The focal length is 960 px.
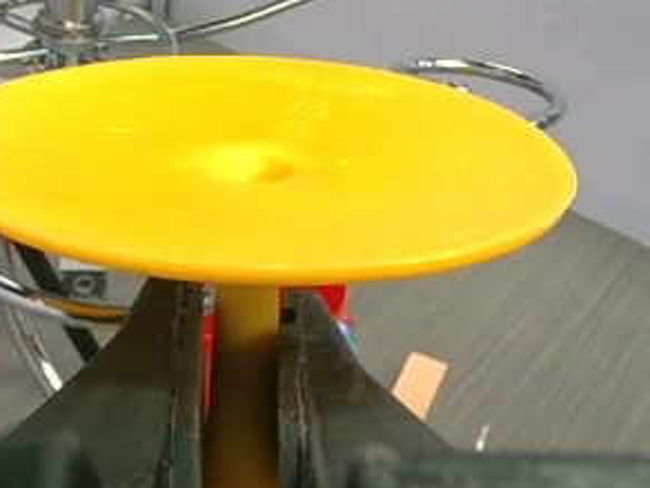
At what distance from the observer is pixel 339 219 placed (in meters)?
0.10

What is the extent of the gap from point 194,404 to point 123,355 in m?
0.01

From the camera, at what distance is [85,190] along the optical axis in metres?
0.10

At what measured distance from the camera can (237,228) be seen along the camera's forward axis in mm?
99

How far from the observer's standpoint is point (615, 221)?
0.84 metres

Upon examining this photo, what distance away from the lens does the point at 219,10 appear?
1.01m

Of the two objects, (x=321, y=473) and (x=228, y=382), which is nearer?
(x=321, y=473)

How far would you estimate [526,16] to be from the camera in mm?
816

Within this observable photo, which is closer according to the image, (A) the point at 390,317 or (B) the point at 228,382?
(B) the point at 228,382

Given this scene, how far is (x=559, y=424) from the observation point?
621 mm

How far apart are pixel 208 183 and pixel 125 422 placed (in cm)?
3.0

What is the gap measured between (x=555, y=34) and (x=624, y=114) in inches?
3.45

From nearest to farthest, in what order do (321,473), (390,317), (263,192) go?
1. (321,473)
2. (263,192)
3. (390,317)

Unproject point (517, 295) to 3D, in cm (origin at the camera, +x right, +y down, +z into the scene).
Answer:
(14.1, 3.7, 72.0)

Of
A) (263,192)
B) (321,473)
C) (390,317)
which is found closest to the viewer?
(321,473)

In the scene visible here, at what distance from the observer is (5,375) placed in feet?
1.90

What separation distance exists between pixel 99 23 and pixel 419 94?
5.55 inches

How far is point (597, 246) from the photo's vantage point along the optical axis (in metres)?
0.79

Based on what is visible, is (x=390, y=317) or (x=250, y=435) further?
(x=390, y=317)

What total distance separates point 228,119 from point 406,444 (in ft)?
0.18

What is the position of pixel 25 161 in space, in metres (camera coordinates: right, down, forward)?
(-0.034, -0.009, 0.106)

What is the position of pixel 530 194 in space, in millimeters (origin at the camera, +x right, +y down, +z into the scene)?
(23, -6, 109)

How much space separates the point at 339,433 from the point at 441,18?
809 mm
